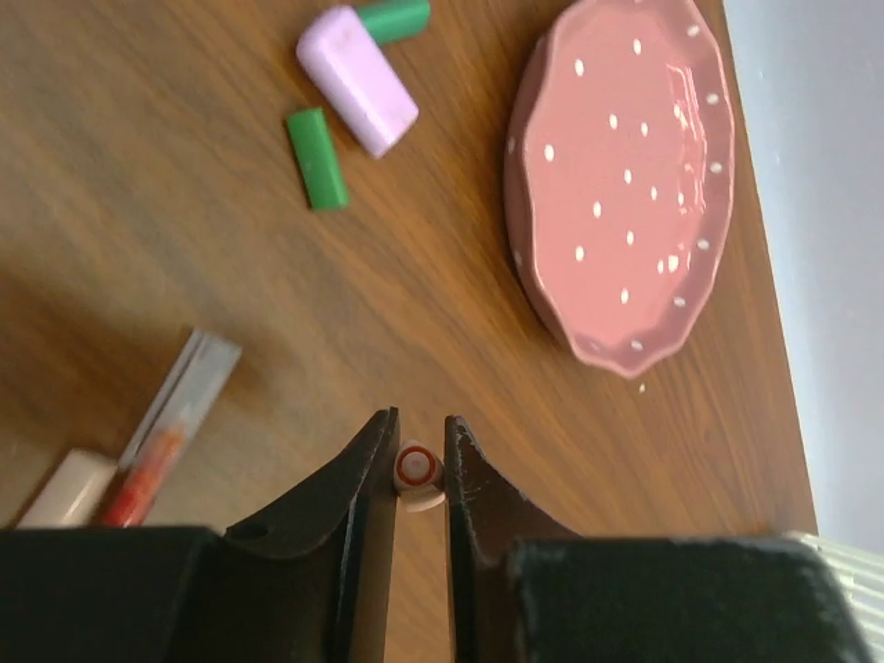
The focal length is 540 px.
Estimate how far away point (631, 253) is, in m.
0.295
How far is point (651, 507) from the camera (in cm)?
37.6
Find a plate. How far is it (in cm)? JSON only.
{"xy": [618, 159], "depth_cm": 27.4}
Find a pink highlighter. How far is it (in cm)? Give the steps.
Position in the image: (339, 54)
Opposite edges: (329, 99), (387, 61)
Size in pixels = sqrt((387 - 329)**2 + (99 - 61)**2) = 69 px
Actual size ~ 2.2 cm
Distance = focal length * actual size / size in pixels = 540 * 2.2 / 69 = 17.2 cm
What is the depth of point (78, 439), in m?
0.144
